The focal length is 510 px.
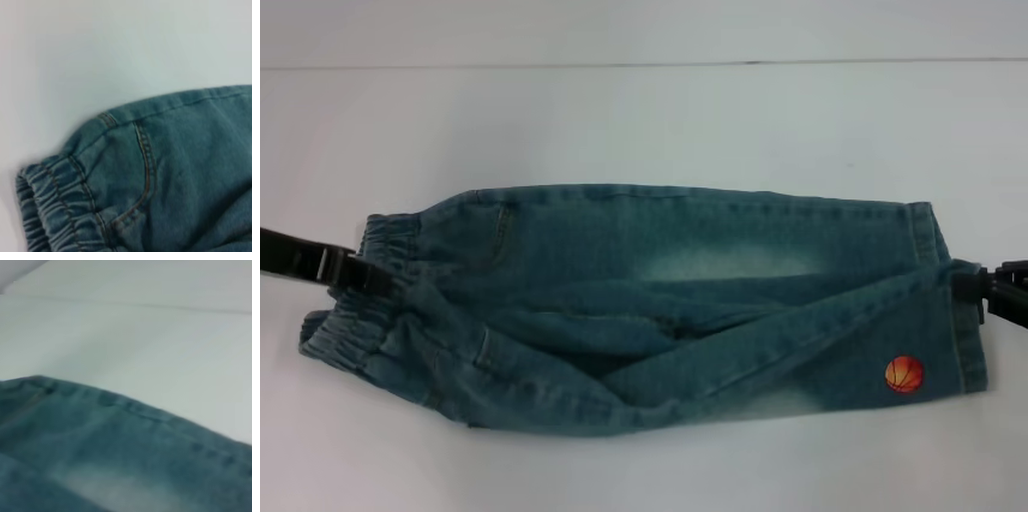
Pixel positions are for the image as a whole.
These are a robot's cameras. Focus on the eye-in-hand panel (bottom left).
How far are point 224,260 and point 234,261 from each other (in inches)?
0.72

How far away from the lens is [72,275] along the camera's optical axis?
0.872 m

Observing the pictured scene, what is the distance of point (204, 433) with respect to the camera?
391mm

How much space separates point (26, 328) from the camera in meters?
0.729

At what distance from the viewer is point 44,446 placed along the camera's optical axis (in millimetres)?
450

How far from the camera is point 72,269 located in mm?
901

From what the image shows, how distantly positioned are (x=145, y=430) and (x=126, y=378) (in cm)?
10.3

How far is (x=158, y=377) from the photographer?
1.603 ft

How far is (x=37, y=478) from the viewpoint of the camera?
0.403 m

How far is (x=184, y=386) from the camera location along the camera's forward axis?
462 mm

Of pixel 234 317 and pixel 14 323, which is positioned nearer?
pixel 234 317

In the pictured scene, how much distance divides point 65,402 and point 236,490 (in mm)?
214

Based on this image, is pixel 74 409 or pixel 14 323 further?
pixel 14 323

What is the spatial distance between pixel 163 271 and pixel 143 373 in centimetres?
27.5

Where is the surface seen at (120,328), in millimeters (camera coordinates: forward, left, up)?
(615, 7, 69)

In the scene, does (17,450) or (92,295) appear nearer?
(17,450)

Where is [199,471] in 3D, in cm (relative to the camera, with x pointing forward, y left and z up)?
(35.9, -5.0, -5.9)
